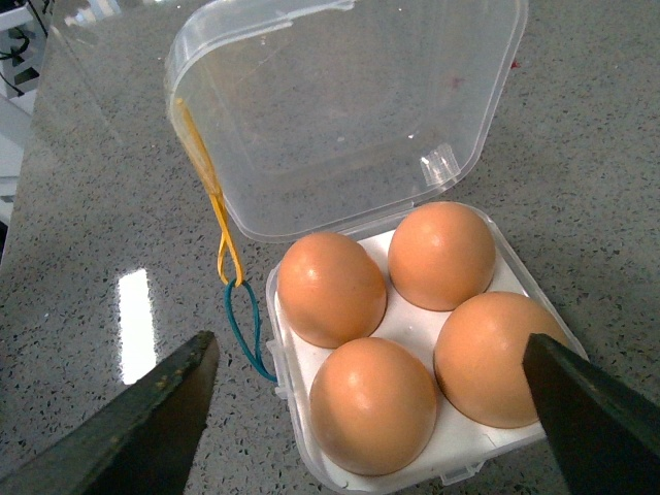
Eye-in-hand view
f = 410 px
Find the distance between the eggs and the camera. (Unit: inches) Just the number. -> 4.9
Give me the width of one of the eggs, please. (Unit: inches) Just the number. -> 1.5
